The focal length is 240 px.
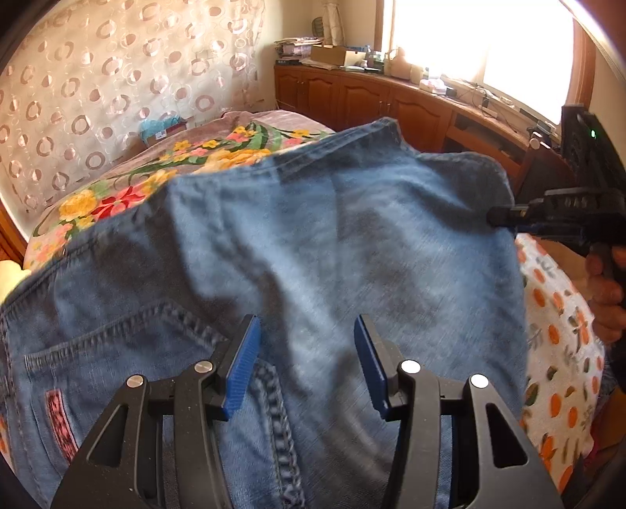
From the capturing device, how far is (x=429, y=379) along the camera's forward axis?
67 millimetres

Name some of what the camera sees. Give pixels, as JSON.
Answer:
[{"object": "patterned curtain", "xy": [98, 78]}]

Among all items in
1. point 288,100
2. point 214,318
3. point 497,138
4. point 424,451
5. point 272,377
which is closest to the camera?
point 424,451

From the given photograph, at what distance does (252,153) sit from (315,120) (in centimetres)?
102.2

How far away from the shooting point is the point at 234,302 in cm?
13.8

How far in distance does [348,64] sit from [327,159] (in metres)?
1.516

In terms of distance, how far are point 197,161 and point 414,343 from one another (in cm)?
90.2

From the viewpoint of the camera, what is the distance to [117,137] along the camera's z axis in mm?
1111

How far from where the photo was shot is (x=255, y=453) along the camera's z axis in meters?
0.085

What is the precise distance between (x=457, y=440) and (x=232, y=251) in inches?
6.40

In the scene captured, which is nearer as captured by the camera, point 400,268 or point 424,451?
point 424,451

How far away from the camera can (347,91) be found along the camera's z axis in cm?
121.3

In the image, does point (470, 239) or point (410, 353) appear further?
point (470, 239)

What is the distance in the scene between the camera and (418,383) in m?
0.066

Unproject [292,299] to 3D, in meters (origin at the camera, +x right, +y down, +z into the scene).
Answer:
(-0.009, 0.020, 0.136)

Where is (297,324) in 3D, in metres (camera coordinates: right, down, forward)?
(-0.006, 0.032, 0.127)

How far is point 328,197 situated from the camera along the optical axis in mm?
199

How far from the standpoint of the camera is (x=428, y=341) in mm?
126
